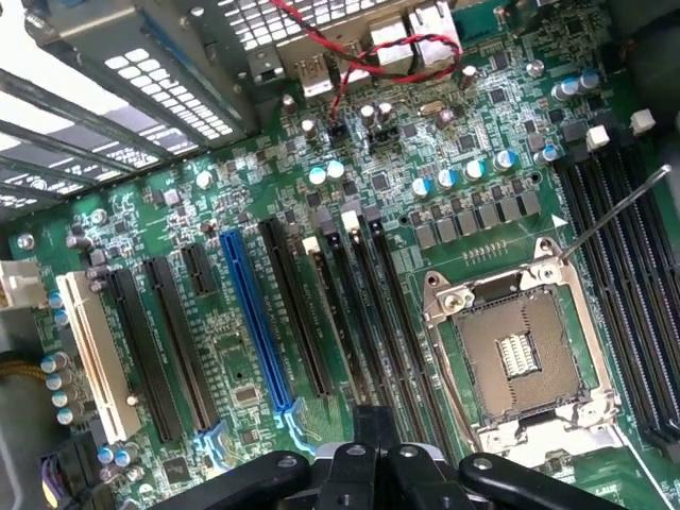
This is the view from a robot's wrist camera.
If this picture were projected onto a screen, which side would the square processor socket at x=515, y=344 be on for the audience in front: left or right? right
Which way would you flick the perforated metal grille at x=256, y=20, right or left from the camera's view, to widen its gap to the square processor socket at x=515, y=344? left
